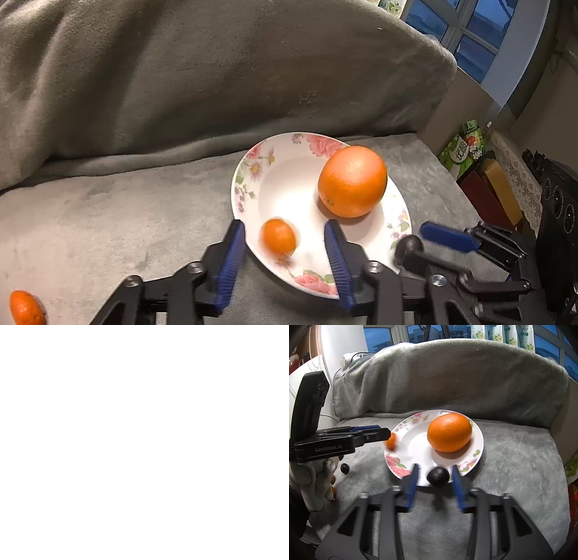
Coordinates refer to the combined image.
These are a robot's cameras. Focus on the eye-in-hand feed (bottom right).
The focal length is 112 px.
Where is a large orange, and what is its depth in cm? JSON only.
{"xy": [449, 432], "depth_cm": 15.9}
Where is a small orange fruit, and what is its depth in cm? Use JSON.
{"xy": [391, 442], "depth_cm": 19.0}
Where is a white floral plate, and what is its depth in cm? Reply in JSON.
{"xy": [415, 444], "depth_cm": 22.3}
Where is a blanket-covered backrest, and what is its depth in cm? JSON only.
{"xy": [451, 375], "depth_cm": 20.5}
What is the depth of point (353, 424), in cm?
34.0
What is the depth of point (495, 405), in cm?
22.1
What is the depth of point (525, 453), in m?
0.17
